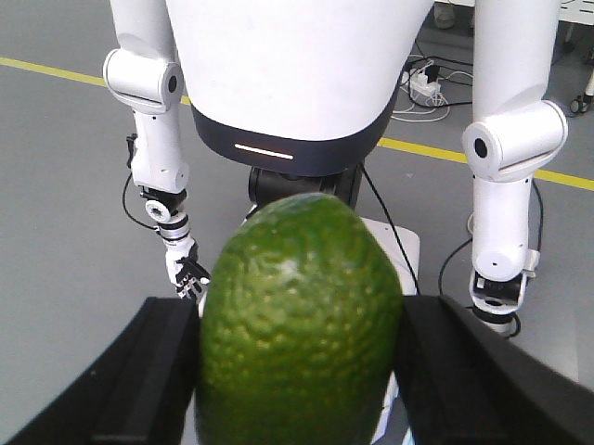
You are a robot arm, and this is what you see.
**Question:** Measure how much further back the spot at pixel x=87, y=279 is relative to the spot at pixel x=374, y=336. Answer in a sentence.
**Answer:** My estimate is 1.31 meters.

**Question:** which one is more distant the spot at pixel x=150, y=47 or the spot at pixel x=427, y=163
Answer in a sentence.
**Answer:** The farther one is the spot at pixel x=427, y=163.

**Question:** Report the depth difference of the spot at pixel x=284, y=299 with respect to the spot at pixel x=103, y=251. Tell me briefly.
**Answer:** Estimated -1.39 meters.

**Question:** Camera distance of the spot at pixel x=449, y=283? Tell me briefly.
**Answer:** Around 1.38 meters.

